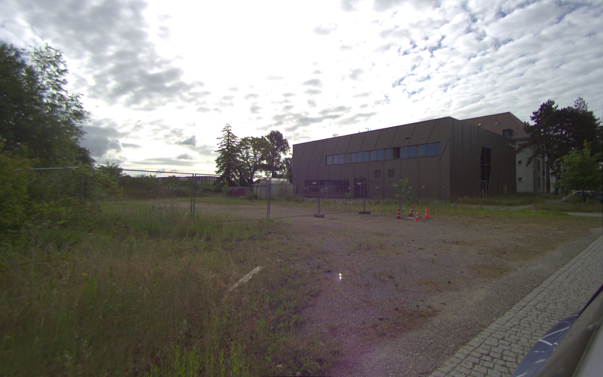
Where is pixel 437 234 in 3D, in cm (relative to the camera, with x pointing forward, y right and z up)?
(1009, 452, -155)

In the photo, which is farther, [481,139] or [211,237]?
[481,139]

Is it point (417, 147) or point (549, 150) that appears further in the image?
point (549, 150)

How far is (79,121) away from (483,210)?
22.1 meters

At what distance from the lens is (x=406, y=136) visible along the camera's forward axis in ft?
138

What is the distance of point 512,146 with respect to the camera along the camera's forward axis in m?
53.1

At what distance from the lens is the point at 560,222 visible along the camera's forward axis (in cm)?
1396

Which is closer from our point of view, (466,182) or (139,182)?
(466,182)

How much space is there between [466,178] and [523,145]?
3231 centimetres

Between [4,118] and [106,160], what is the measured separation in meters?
67.2

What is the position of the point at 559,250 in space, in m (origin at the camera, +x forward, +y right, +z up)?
(7.66, 6.43, -1.54)

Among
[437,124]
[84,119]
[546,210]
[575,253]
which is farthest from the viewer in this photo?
[437,124]

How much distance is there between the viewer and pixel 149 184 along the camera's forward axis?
62866 millimetres

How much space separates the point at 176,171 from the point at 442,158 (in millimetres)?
35099

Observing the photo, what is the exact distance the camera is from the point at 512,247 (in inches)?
318

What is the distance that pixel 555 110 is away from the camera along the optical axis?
5668 cm

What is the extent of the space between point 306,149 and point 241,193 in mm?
14345

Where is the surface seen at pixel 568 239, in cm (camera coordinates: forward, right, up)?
(939, 817, -158)

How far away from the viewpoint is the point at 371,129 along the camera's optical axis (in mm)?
46395

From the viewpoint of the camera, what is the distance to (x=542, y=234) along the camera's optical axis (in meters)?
10.3

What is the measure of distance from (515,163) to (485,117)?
1046 inches

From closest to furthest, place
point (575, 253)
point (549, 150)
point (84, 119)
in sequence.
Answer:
point (575, 253), point (84, 119), point (549, 150)

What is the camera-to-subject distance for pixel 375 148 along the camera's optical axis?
151 ft
